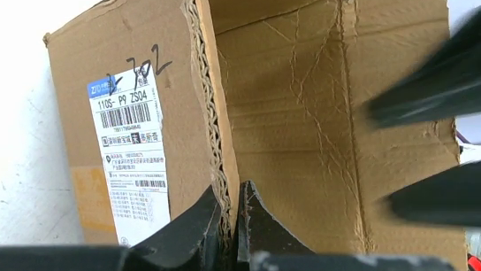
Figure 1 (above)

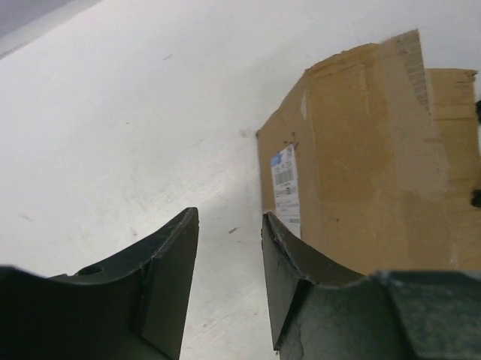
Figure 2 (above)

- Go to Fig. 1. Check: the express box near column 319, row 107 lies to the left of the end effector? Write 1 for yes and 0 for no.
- 0
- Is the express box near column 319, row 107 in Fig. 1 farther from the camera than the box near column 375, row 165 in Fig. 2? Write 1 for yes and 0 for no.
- 1
